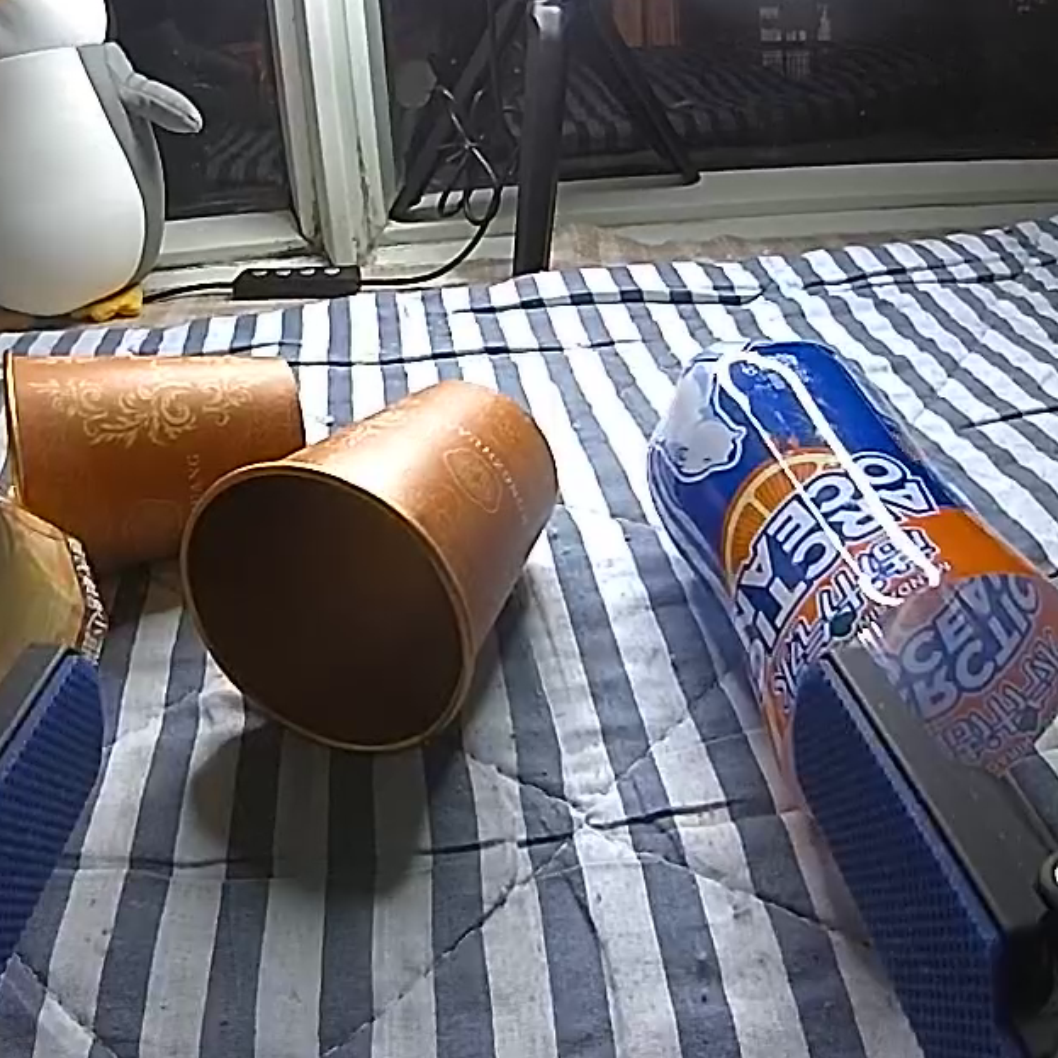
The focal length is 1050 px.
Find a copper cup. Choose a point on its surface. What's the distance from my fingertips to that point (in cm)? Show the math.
Where the fingertips would meet: pixel (452, 664), depth ≈ 12.9 cm
Copper cup: pixel (112, 444), depth ≈ 27.6 cm
Forward = object depth − fingertip depth = 27.6 − 12.9 = 14.7 cm
Right of the fingertips ≈ -9.1 cm
Down from the fingertips ≈ -1.8 cm
Distance = √(forward² + right² + down²) = √(14.7² + (-9.1)² + (-1.8)²) = 17.4 cm
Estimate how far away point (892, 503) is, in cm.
19.5
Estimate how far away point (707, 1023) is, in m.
0.155
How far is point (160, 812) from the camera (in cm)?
21.7
